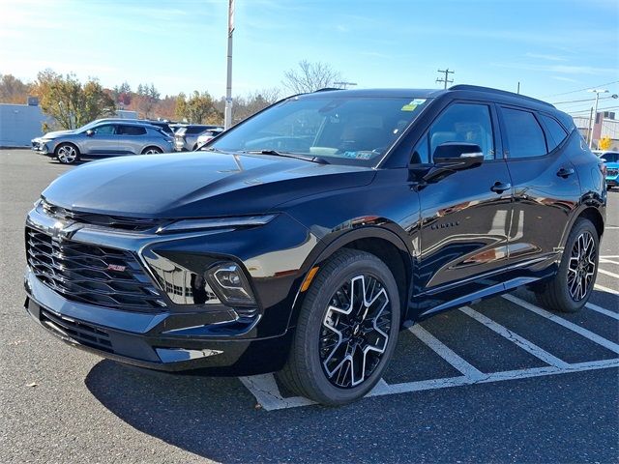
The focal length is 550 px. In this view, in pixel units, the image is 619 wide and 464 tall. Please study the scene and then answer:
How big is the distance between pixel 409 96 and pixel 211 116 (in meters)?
51.0

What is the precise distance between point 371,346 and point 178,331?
1208 millimetres

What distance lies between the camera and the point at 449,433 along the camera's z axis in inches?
117

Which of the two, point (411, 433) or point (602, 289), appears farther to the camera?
point (602, 289)

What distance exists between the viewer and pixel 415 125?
142 inches

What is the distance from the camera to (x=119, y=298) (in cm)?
266

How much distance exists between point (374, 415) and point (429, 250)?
106 cm

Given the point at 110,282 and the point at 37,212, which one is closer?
the point at 110,282

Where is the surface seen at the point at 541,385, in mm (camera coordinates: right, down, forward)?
(1529, 1012, 3654)

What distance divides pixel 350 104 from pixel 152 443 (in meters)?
2.67

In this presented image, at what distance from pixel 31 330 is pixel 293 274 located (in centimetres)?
237

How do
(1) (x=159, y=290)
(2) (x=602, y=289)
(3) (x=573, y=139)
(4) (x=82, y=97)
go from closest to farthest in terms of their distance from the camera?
(1) (x=159, y=290) < (3) (x=573, y=139) < (2) (x=602, y=289) < (4) (x=82, y=97)

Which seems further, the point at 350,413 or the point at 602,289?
the point at 602,289

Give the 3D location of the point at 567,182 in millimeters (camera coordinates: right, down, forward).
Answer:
(2244, -434, 4820)

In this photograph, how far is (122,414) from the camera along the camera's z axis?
293 cm

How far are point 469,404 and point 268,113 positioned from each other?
9.06 ft

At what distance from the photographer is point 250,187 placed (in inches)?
110

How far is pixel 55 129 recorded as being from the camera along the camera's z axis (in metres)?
34.6

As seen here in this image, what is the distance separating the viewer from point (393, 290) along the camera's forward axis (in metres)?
3.29

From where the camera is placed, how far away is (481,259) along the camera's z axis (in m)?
3.96

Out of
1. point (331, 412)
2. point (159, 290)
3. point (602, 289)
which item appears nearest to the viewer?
point (159, 290)

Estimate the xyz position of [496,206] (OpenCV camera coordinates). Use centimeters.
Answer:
(135, -19, 400)

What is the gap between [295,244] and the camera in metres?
2.71
